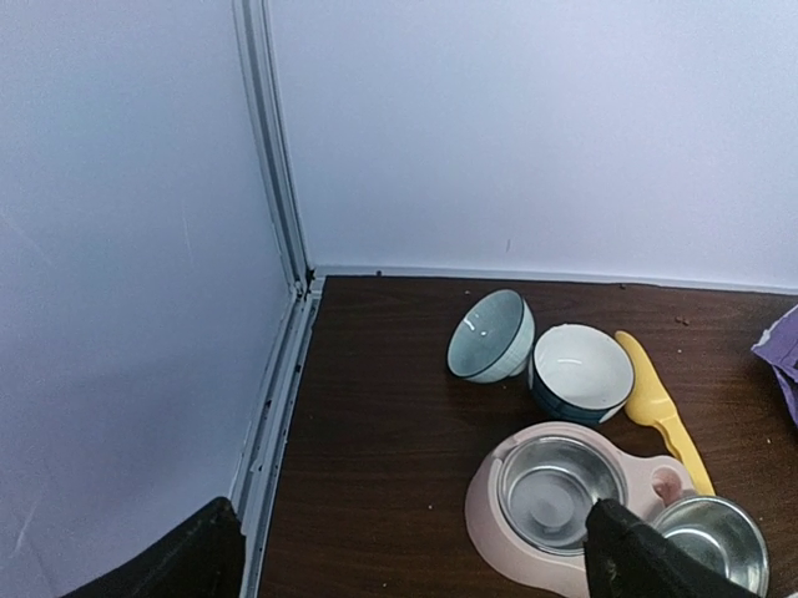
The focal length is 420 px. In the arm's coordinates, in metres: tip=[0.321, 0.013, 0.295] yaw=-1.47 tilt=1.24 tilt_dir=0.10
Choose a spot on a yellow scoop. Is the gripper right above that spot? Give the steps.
Yellow scoop: pixel (650, 405)
Where the gripper would land: below the picture
Offset right in the picture: about 0.247 m
Offset up in the picture: about 0.184 m
Picture right, in the arm's axes = (cos(yaw), sin(yaw)) = (cos(-1.47), sin(-1.47)) = (0.101, -0.995)
Picture up, in the arm's axes = (-sin(yaw), cos(yaw)) = (0.995, 0.101)
Move = offset right * picture right + offset up * picture up = 0.247 * (0.101, -0.995) + 0.184 * (0.995, 0.101) = (0.208, -0.227) m
New position = tip + move = (0.321, 0.013) + (0.208, -0.227) = (0.529, -0.214) m
Distance to move = sqrt(0.208^2 + (-0.227)^2) = 0.308 m
Lined up (within 0.02 m)? 0.308 >= 0.02, so no
